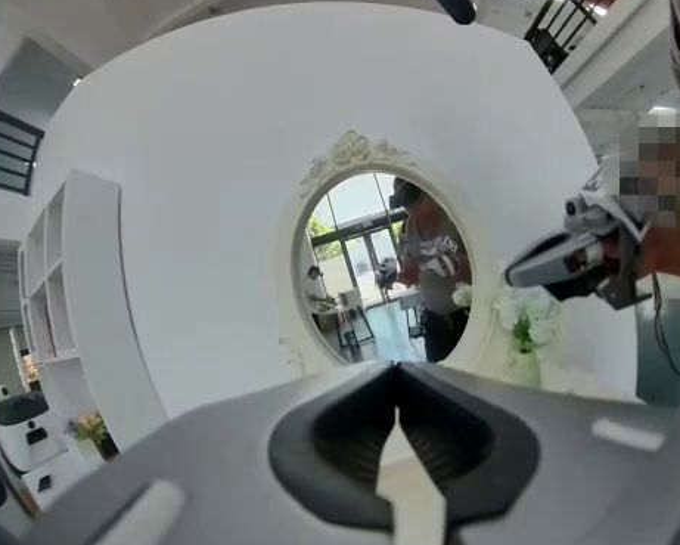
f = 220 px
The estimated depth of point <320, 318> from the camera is 24 inches.
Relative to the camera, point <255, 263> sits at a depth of 24 inches.
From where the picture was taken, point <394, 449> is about 19 inches away.
